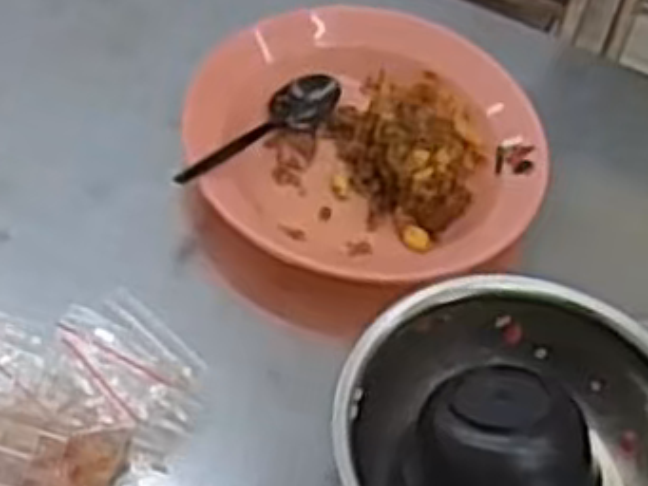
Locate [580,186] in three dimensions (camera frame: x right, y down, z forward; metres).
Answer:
(0.175, -0.039, 0.899)

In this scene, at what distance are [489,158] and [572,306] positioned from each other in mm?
157

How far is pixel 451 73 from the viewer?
2.640 ft

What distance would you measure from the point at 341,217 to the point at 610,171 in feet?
0.733

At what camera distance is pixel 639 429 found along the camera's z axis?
0.665 metres

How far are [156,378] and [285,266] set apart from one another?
4.36 inches

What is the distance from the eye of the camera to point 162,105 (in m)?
0.790

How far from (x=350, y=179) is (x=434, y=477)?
0.210m

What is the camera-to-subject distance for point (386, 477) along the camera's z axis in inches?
26.04

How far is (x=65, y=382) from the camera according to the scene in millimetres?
633

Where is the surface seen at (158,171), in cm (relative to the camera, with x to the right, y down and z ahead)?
(-9.8, -4.2, 76.1)

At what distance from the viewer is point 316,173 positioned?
78.6 centimetres

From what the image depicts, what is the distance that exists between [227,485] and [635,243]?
345 millimetres

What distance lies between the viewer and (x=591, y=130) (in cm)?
89.8

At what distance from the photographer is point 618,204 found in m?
0.882

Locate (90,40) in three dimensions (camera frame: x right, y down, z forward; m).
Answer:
(-0.151, -0.130, 0.823)

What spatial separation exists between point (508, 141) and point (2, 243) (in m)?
0.305

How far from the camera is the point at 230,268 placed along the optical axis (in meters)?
0.732
